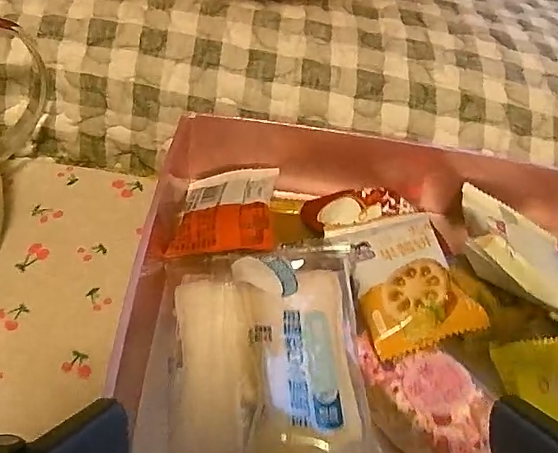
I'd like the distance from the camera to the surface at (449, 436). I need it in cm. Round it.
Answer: 21
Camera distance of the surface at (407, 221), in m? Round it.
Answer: 0.28
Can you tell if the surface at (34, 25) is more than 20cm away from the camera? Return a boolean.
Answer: True
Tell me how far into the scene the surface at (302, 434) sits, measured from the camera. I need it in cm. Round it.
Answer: 18
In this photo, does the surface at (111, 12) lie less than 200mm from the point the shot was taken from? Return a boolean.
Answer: False
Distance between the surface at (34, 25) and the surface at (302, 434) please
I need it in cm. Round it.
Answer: 27
